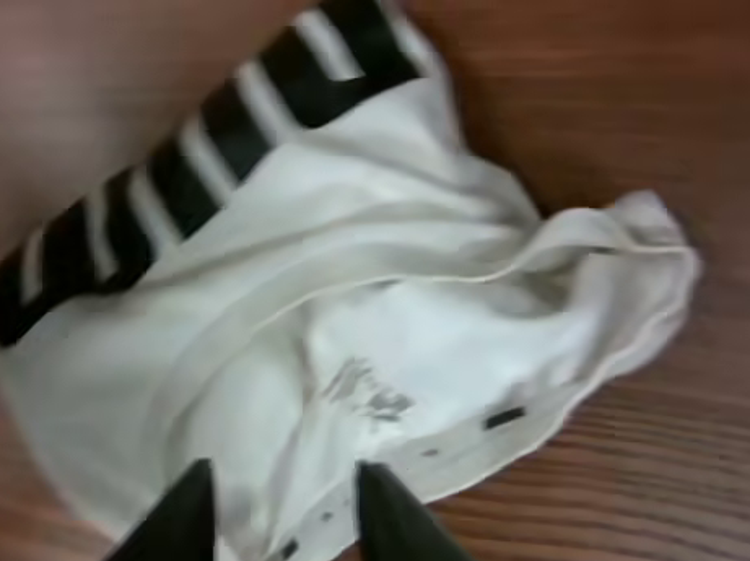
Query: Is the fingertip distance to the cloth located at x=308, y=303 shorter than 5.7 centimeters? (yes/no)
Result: No
